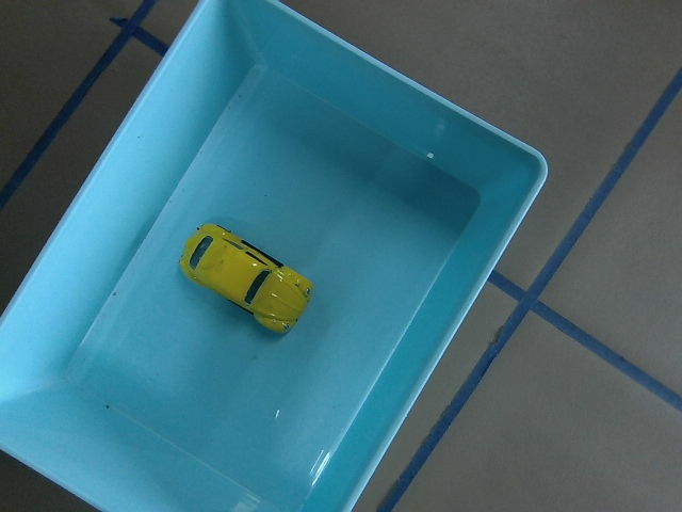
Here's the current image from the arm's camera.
### How far off is pixel column 658, row 436 from whoever took this picture? Use centimetres.
39.5 centimeters.

### Looking at this photo, what's the depth of pixel column 406, row 50? Use centimetres.
41.6 centimeters.

### Give the depth of pixel column 128, row 165 relative to the camera. Use centimetres.
33.1 centimeters.

### What is the distance between the camera and pixel column 596, row 491? Use centimetres.
39.4 centimeters.

### Camera distance of pixel column 162, row 389? Use centimetres.
40.0 centimeters.

### How far do you reckon pixel column 406, row 50 is from pixel column 643, row 239? Use centimetres.
25.1 centimeters.

### Estimate the camera's range to pixel column 643, row 239. Use centimetres.
40.4 centimeters.

